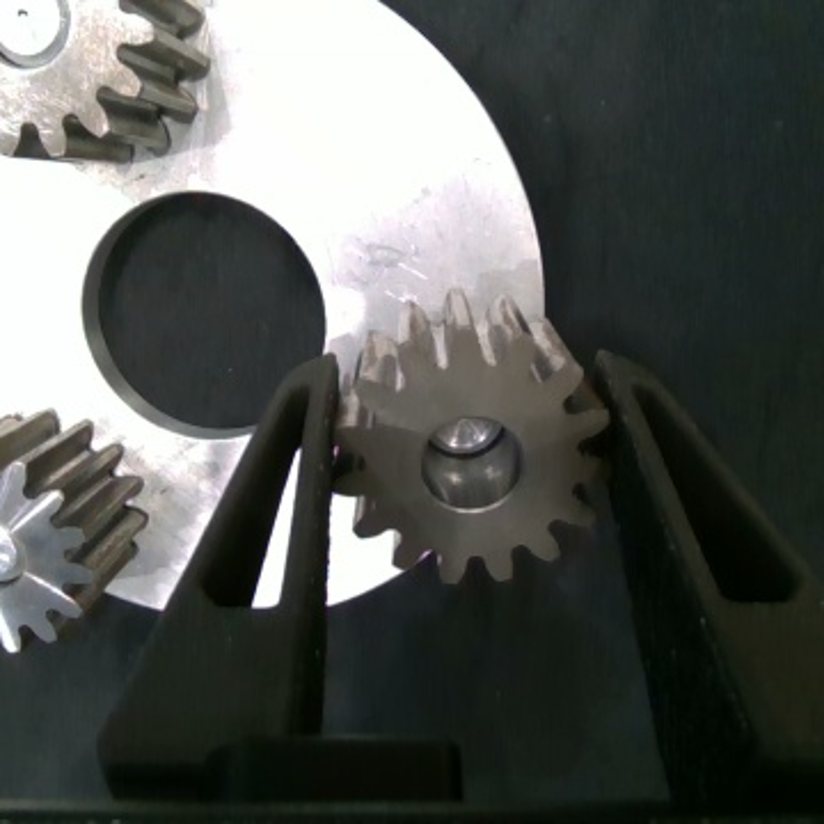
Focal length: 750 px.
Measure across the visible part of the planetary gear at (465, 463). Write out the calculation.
True size ≈ 4.1 cm
Edge pixels: (448, 582), (486, 324)
Size in pixels = √((486 − 448)² + (582 − 324)²) = 261 px
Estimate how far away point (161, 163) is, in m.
0.143
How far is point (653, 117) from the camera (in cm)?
14.0
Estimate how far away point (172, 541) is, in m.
0.164
